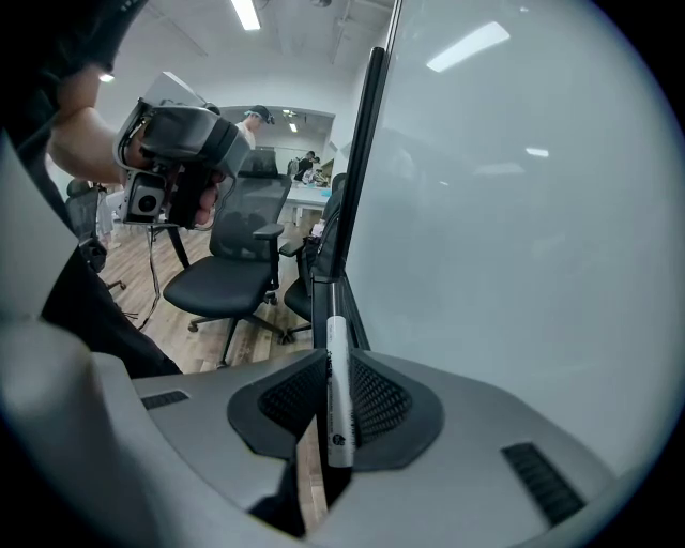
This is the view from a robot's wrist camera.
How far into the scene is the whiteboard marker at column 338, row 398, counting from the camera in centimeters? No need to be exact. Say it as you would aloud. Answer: Ten centimetres
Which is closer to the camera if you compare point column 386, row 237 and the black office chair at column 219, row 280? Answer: Point column 386, row 237
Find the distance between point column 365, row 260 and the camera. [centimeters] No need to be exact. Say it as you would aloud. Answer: Eighteen centimetres
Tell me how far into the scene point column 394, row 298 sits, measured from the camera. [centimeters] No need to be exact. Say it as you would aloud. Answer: Twelve centimetres
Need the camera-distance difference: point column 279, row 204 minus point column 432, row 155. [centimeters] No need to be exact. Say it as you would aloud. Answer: Eighty-five centimetres
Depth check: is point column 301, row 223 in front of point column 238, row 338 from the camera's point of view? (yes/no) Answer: No
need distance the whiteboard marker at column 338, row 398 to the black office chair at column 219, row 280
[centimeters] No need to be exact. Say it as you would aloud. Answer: Eighty-seven centimetres
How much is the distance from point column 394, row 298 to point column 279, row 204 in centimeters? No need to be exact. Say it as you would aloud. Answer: One hundred two centimetres
